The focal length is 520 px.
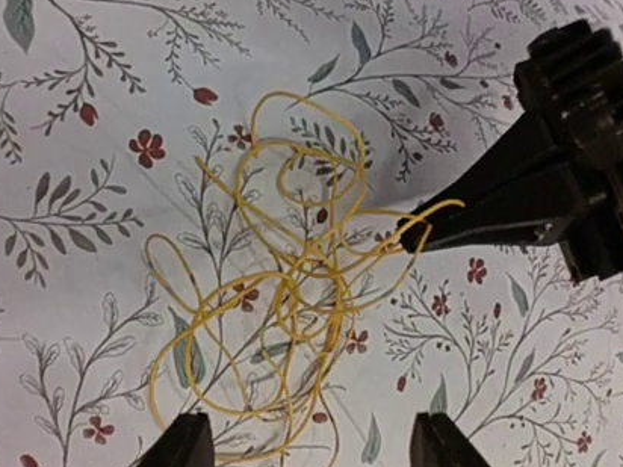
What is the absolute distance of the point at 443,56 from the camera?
0.32 metres

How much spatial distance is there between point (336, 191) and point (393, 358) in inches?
3.62

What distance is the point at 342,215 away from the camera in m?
0.26

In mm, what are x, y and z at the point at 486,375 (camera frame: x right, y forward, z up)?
(103, 288, -86)

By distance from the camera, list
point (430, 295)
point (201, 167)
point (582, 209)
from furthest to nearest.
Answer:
1. point (430, 295)
2. point (201, 167)
3. point (582, 209)

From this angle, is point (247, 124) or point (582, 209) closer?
point (582, 209)

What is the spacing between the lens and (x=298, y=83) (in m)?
0.26

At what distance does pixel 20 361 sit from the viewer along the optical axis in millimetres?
181

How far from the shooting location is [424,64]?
1.010ft

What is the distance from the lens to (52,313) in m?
0.19

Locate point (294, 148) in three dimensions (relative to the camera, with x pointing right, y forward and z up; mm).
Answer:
(-9, 255, 42)

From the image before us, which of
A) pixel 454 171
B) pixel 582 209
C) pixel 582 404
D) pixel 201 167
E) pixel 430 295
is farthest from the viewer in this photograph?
pixel 582 404

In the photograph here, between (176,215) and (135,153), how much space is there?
0.03m

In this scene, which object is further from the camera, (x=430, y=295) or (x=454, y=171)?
(x=454, y=171)

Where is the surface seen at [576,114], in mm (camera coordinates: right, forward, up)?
(70, 121, 30)

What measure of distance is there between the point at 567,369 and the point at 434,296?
0.14m

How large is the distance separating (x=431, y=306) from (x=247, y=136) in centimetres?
13.4

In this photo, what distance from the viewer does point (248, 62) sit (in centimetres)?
25.1

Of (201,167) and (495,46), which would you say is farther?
(495,46)

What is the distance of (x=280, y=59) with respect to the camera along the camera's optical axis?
26.0cm

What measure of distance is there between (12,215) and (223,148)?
0.331 ft

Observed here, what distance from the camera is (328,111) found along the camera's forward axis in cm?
26.8

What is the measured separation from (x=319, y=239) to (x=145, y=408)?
11.4 centimetres
